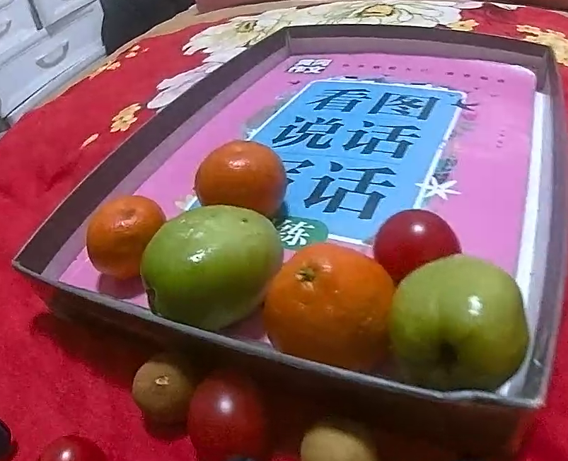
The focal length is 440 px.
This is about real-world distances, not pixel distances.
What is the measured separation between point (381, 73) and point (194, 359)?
26.8 centimetres

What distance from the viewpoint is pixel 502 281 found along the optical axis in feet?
0.326

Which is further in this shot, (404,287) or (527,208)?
(527,208)

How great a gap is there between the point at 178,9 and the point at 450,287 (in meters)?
1.919

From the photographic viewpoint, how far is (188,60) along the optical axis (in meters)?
0.451

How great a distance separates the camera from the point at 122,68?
1.709 feet

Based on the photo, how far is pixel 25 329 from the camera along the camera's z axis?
0.199 metres

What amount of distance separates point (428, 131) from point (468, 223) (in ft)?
0.274

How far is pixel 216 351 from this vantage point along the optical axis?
0.412 feet

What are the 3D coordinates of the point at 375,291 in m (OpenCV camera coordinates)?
(0.025, 0.017, 0.118)

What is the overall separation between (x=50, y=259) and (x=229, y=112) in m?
0.164

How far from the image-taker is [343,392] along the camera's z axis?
0.360 ft

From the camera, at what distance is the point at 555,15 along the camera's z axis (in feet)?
1.236

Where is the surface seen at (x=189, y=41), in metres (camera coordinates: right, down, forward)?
(-0.126, -0.249, 0.515)

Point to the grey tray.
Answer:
(555, 197)

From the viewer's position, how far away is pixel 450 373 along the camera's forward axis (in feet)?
0.309

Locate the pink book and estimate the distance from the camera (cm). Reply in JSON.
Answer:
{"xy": [495, 155], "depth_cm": 21.3}

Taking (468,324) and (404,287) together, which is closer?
(468,324)

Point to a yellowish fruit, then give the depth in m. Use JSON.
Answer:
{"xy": [339, 459], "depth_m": 0.105}

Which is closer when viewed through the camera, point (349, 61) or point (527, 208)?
point (527, 208)
